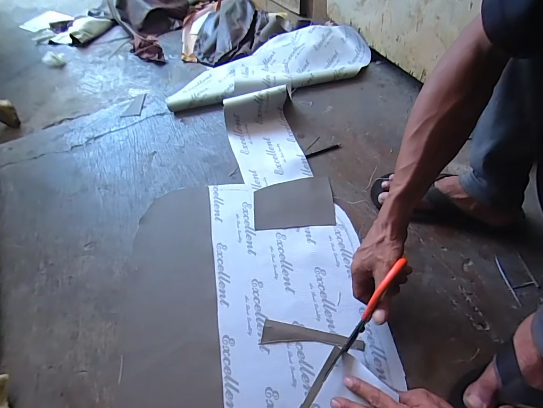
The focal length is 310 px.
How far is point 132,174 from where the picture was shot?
688 mm

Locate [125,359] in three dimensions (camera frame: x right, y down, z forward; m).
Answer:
(-0.213, 0.229, 0.476)

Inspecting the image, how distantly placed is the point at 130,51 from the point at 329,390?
49.77 inches

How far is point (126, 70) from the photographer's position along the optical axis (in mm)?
1142

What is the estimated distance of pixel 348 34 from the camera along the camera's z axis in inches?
34.85

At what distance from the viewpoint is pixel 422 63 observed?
0.69m

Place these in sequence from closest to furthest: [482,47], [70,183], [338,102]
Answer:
[482,47], [70,183], [338,102]

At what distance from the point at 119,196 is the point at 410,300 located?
58.5 cm

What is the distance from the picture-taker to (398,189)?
1.319ft

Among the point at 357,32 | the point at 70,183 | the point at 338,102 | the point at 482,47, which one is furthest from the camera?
the point at 357,32

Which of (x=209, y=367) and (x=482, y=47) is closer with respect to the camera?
(x=482, y=47)

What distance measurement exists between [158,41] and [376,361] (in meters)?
1.24

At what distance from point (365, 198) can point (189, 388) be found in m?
0.44

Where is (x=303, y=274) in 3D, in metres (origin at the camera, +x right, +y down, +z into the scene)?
(0.057, 0.121, 0.531)

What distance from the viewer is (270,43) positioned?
3.226 ft

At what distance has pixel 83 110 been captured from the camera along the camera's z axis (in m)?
1.01

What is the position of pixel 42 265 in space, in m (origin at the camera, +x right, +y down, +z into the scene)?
(-0.399, 0.108, 0.577)

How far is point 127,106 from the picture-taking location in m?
0.80

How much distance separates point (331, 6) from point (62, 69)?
3.099 ft

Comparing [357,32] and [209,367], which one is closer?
[209,367]

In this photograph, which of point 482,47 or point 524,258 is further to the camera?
point 524,258

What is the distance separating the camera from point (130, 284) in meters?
0.55

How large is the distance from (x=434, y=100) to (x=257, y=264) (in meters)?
0.37
